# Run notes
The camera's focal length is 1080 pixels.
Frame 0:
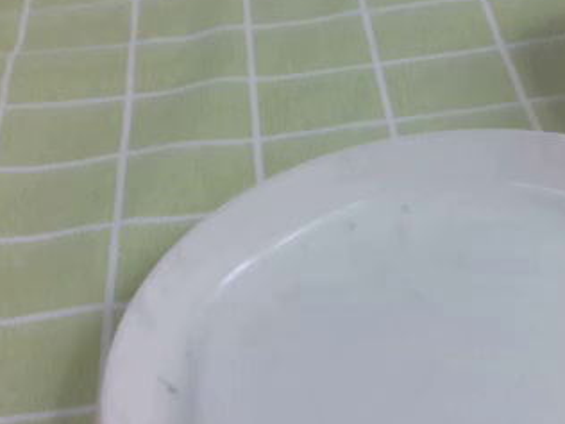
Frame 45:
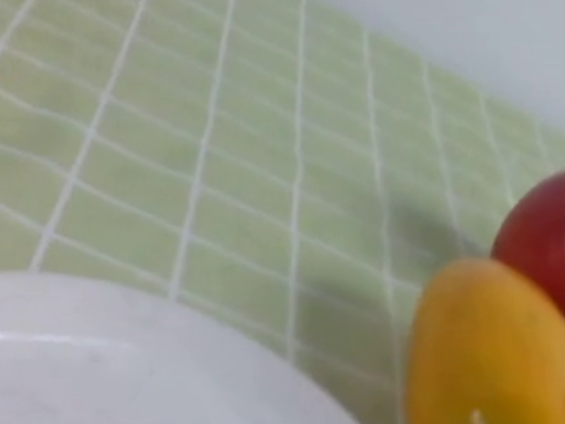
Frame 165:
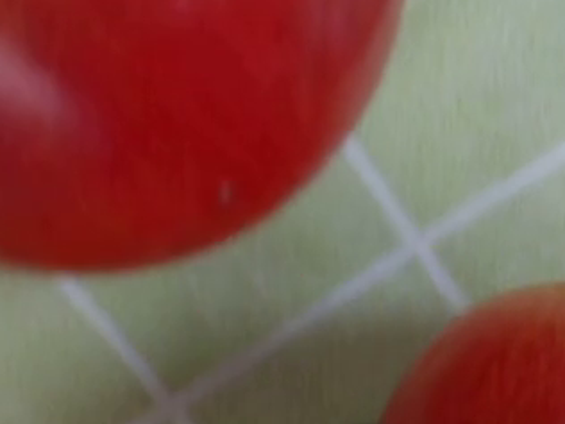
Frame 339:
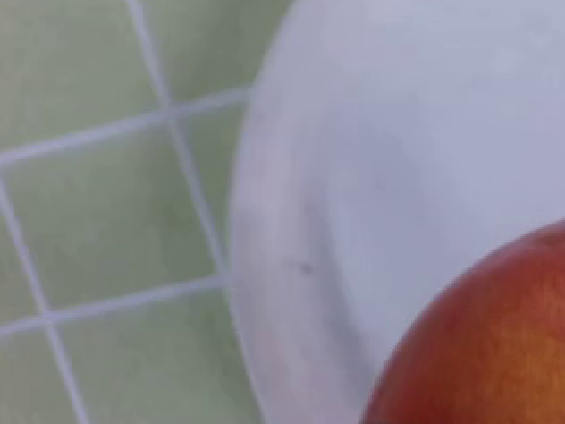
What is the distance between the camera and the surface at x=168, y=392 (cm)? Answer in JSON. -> {"value_cm": 26.2}
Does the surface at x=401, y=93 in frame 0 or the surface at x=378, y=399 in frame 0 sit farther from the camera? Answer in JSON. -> {"value": "surface at x=401, y=93 in frame 0"}
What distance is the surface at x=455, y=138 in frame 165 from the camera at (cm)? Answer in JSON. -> {"value_cm": 16.7}
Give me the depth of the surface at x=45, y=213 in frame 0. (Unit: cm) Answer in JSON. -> {"value_cm": 36.8}
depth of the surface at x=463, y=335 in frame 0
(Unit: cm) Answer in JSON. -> {"value_cm": 29.3}
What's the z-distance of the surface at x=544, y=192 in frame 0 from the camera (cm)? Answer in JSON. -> {"value_cm": 32.8}
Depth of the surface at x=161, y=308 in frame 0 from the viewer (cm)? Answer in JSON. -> {"value_cm": 29.9}
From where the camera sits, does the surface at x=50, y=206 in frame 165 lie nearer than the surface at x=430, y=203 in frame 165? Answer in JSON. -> {"value": true}
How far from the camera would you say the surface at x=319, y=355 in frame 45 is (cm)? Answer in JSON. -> {"value_cm": 40.2}
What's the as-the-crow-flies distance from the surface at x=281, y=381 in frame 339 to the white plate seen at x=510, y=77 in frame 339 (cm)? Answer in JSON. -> {"value_cm": 8.2}
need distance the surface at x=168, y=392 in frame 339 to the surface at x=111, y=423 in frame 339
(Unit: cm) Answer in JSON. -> {"value_cm": 1.8}
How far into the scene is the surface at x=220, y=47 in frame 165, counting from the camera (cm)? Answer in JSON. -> {"value_cm": 10.0}
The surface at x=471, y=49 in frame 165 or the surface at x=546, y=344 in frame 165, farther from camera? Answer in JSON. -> {"value": "surface at x=471, y=49 in frame 165"}
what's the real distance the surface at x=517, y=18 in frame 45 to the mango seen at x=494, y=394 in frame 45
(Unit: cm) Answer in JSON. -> {"value_cm": 47.2}
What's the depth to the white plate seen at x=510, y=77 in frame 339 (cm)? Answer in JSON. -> {"value_cm": 22.4}
